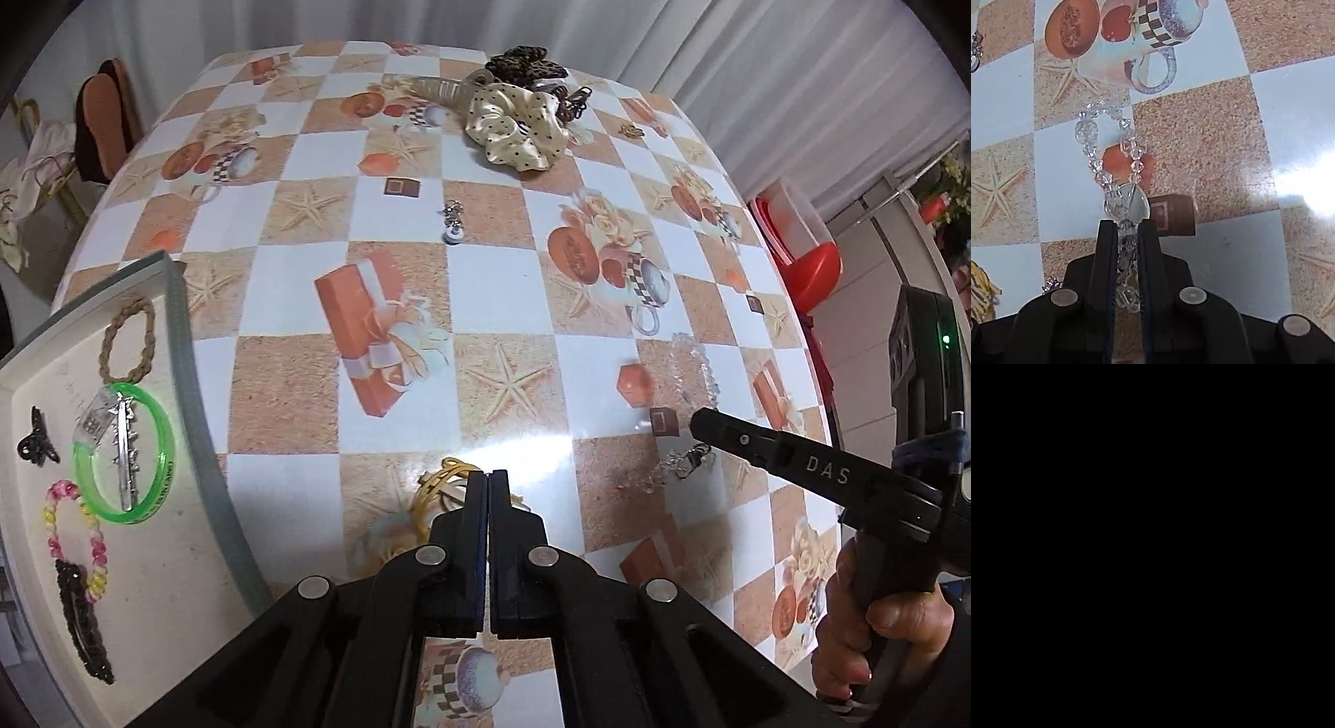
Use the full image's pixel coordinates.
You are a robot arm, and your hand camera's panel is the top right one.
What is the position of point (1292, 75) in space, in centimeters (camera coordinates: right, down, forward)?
(6.9, -5.1, 15.2)

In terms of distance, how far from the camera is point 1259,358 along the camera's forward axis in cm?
7.3

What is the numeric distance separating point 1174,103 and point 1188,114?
1.0 cm

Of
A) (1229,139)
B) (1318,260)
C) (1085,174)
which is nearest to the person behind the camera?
(1318,260)

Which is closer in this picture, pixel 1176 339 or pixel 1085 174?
pixel 1176 339

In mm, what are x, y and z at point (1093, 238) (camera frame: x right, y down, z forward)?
(-31, 30, 174)

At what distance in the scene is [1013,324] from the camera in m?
0.071

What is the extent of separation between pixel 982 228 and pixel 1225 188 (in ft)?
0.502

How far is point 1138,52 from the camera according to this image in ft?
0.591

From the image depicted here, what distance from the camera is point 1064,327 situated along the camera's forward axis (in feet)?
0.252

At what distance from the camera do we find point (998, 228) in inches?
7.71

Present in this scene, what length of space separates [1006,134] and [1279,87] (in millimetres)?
165

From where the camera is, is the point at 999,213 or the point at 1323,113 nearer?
the point at 1323,113

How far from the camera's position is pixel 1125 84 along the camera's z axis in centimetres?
18.0

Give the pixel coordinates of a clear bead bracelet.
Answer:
(1111, 150)

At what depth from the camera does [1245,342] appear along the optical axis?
6.8cm

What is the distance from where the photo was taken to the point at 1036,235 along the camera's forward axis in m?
0.186

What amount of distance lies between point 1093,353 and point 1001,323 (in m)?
0.026
